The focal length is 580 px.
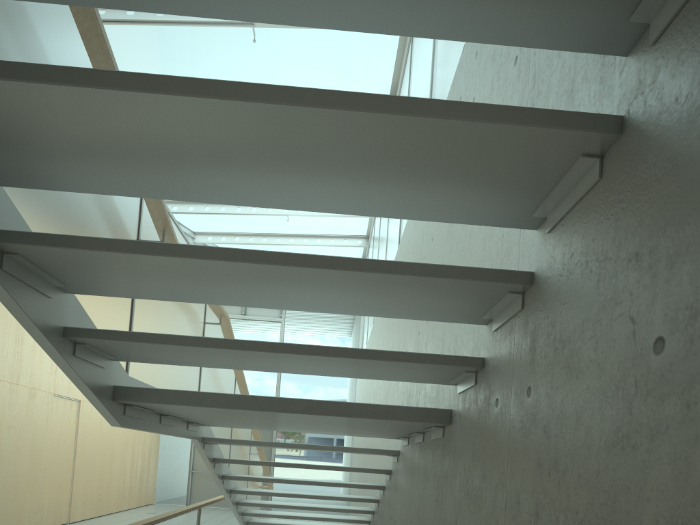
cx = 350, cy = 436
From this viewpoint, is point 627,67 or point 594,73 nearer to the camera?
point 627,67

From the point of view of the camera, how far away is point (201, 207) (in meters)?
11.1

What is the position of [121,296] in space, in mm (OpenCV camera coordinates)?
(-809, -496, 2056)

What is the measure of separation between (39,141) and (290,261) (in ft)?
2.11

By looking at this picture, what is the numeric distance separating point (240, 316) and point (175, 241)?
467 inches

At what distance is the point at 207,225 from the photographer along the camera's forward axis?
1231cm

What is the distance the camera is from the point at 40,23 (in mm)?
1820

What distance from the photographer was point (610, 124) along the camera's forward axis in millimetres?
1159

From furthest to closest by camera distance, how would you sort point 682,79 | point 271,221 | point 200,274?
point 271,221 > point 200,274 > point 682,79

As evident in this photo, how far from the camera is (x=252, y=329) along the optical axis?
14466mm

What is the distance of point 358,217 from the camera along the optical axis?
11.8 metres

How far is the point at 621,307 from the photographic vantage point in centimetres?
112

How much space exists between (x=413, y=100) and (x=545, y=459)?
0.86 meters

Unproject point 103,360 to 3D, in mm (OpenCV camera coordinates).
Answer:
(-1029, -316, 2426)

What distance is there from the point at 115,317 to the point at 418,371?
1383 millimetres

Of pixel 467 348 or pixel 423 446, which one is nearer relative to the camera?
pixel 467 348

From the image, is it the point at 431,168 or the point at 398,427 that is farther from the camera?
the point at 398,427

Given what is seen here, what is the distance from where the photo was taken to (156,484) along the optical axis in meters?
14.2

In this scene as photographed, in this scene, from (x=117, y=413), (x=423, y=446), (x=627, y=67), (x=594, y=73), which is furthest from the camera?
(x=423, y=446)

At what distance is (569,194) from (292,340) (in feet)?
43.8

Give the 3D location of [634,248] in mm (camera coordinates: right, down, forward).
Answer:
(529, -349, 1080)

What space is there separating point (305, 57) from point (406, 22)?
6938mm

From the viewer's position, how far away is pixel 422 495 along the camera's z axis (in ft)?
10.8
